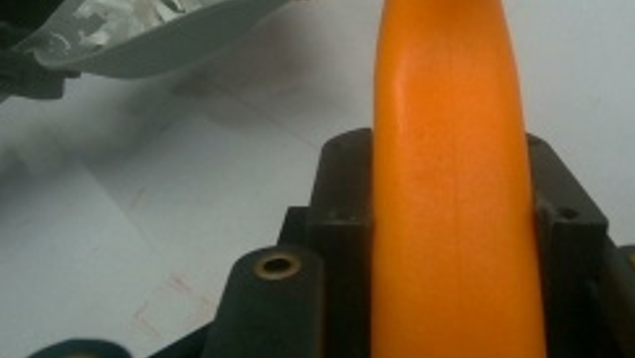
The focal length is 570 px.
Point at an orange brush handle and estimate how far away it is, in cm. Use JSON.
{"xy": [455, 322], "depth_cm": 7.1}
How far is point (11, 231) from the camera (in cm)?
33.7
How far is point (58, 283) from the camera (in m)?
0.292
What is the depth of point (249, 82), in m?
0.358
